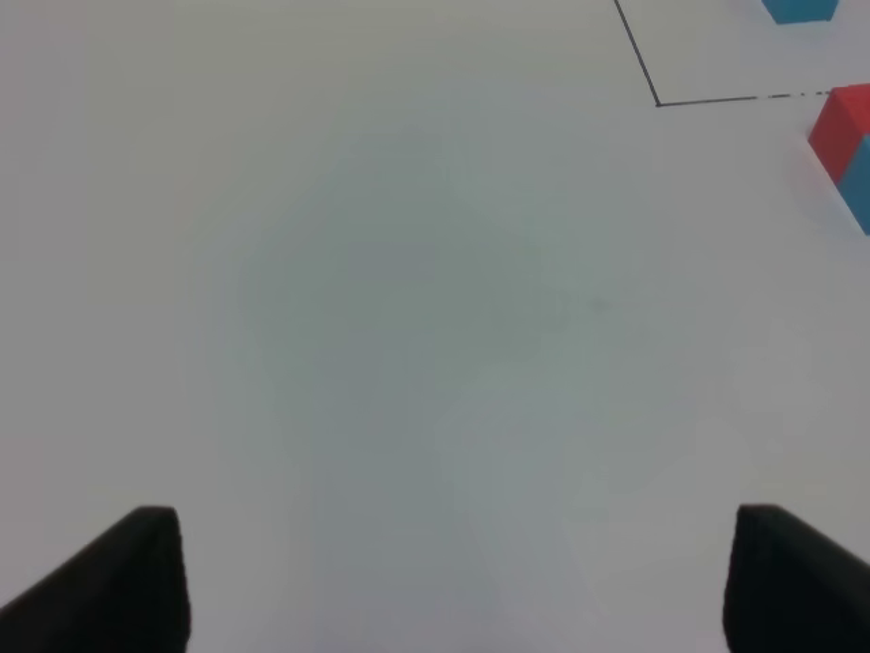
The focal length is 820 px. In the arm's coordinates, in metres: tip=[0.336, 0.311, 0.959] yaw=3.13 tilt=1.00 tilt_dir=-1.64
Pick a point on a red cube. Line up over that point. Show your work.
Red cube: at (843, 124)
Going straight down, the gripper lands: below the picture
Offset right in the picture ≈ 0.238 m
Offset up in the picture ≈ 0.307 m
Picture right, in the arm's axes = (cos(yaw), sin(yaw)) = (cos(3.13), sin(3.13)) = (-1.000, 0.012)
Picture up, in the arm's axes = (-sin(yaw), cos(yaw)) = (-0.012, -1.000)
Move = offset right · picture right + offset up · picture up = 0.238 · (-1.000, 0.012) + 0.307 · (-0.012, -1.000) = (-0.242, -0.304) m
Goal = tip + move = (0.336, 0.311) + (-0.242, -0.304) = (0.094, 0.007) m
Length of the move = √((-0.242)² + (-0.304)²) = 0.389 m
Lined up already (within 0.02 m)? 0.389 ≥ 0.02, so no
